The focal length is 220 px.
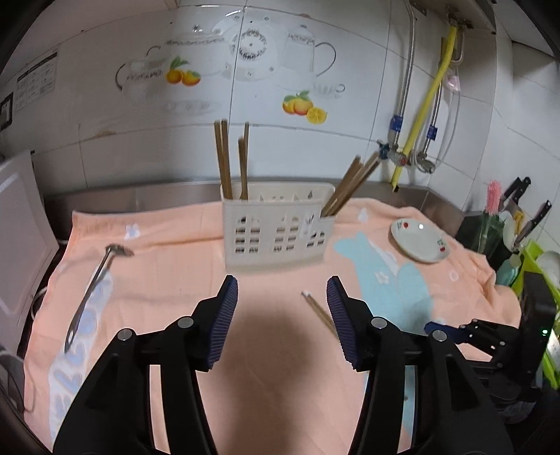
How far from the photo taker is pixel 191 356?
61 millimetres

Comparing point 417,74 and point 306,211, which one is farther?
point 417,74

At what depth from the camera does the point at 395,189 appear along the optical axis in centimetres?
55.3

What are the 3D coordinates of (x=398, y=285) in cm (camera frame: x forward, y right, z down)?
(38.6, 23.9, 12.1)

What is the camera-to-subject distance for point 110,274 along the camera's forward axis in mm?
285

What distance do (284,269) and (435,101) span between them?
593 millimetres

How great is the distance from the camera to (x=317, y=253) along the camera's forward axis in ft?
1.317

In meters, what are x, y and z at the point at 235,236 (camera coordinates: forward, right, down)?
(0.319, -0.070, 0.015)

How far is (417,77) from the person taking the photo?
38.5 centimetres

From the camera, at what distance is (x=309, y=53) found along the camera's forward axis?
12.52 inches

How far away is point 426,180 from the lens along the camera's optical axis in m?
0.608

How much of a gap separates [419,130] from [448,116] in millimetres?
208

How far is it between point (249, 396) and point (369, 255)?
1.245 ft

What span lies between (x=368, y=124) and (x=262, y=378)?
53.7cm

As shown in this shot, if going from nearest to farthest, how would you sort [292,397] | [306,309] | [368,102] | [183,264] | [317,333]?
[292,397]
[317,333]
[306,309]
[183,264]
[368,102]

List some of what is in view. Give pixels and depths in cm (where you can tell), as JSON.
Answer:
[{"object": "loose chopsticks", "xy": [316, 308], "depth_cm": 32.2}, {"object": "dish", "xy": [418, 240], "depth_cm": 52.0}, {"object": "towel", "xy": [168, 276], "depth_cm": 32.6}, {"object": "holder", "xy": [276, 228], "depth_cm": 32.7}, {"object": "ladle", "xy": [93, 286]}]

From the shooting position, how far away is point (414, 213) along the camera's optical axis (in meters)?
0.570

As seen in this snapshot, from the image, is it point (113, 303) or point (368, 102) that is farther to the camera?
point (368, 102)
